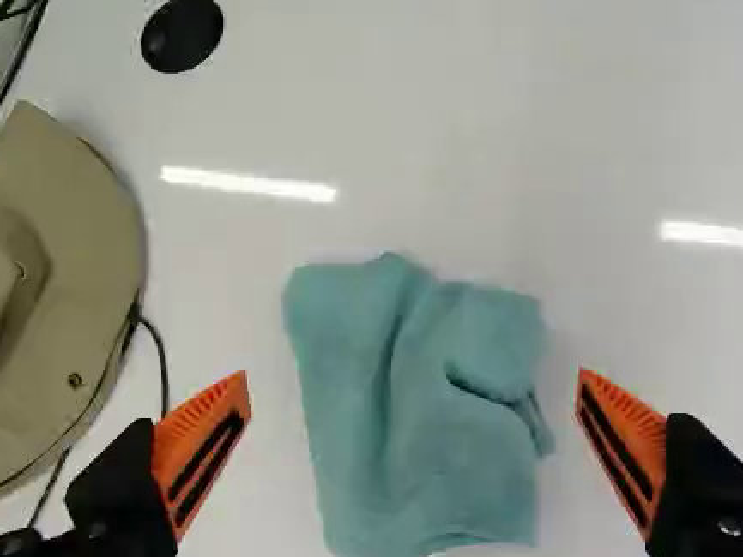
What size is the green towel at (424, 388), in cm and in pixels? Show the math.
Actual size ≈ 18.3 cm
Edges: (400, 257), (454, 545)
Size in the image = √((454 − 400)² + (545 − 257)²) = 293 px
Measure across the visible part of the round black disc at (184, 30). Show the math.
Actual size ≈ 9.0 cm
Edges: (150, 65), (214, 1)
Size in the image = √((214 − 150)² + (65 − 1)²) = 91 px
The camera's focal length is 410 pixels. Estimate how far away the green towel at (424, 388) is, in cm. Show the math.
Distance from the camera = focal length × actual size ÷ size in the image = 410 × 18.3 ÷ 293 = 25.6 cm
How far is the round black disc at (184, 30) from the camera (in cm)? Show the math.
Distance from the camera = focal length × actual size ÷ size in the image = 410 × 9.0 ÷ 91 = 40.5 cm
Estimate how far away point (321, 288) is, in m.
0.291
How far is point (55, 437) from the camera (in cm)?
32.0
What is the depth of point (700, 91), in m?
0.311
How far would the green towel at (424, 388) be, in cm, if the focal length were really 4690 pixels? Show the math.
Distance from the camera = focal length × actual size ÷ size in the image = 4690 × 18.3 ÷ 293 = 292.9 cm
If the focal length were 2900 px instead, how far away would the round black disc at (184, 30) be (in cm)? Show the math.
Distance from the camera = focal length × actual size ÷ size in the image = 2900 × 9.0 ÷ 91 = 286.8 cm
